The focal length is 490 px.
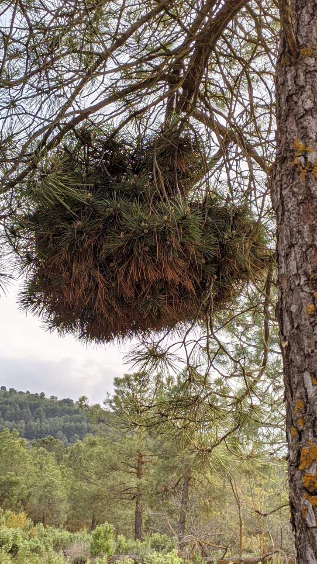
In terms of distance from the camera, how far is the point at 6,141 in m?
1.83

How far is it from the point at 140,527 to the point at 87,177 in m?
10.2

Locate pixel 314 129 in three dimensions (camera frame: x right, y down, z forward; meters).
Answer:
(0.40, -0.39, 1.24)

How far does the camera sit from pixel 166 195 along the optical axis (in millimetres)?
1689

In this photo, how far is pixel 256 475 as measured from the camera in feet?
9.10

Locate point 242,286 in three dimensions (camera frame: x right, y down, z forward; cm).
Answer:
(35, 2, 207)

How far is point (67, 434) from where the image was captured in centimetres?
2798

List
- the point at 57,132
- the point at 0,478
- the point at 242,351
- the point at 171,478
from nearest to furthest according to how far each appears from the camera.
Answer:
the point at 57,132 → the point at 242,351 → the point at 171,478 → the point at 0,478

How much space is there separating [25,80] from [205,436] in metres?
1.84

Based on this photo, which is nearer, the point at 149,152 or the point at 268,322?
the point at 149,152

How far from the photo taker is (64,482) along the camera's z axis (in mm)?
13729

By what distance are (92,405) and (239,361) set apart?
21.7ft

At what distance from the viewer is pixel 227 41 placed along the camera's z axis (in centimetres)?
240

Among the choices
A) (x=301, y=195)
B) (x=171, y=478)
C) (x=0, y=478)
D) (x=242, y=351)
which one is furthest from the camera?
(x=0, y=478)

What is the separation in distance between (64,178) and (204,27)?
1146 millimetres

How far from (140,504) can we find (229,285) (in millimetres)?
9756

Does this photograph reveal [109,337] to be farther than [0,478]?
No

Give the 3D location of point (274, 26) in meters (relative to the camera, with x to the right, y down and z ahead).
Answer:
(0.63, -1.38, 2.57)

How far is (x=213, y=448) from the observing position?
2.46 meters

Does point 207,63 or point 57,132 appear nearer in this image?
point 57,132

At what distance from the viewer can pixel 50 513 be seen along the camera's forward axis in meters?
13.6

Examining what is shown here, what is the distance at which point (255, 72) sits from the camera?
212 cm

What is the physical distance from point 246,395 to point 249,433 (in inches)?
11.7
